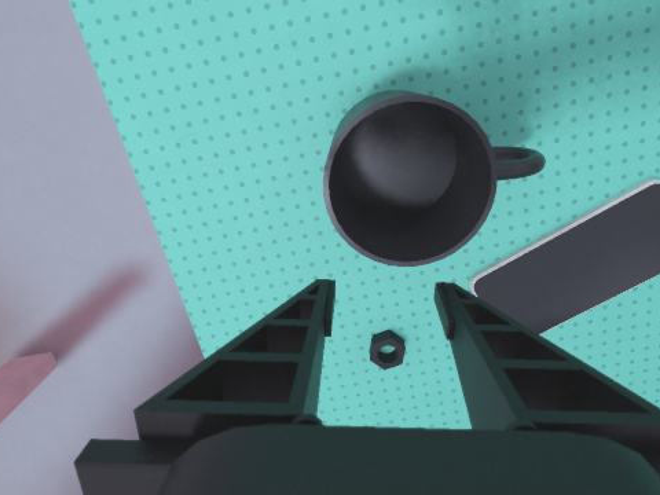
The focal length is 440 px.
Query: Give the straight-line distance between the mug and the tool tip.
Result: I estimate 6.6 inches.
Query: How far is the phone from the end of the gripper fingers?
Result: Distance is 9.2 inches.
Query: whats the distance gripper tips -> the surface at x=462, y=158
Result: I estimate 6.3 inches.
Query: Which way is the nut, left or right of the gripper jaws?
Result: That's right.
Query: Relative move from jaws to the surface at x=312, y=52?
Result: 1.5 inches left, 3.1 inches up and 6.6 inches forward in the hand's frame.
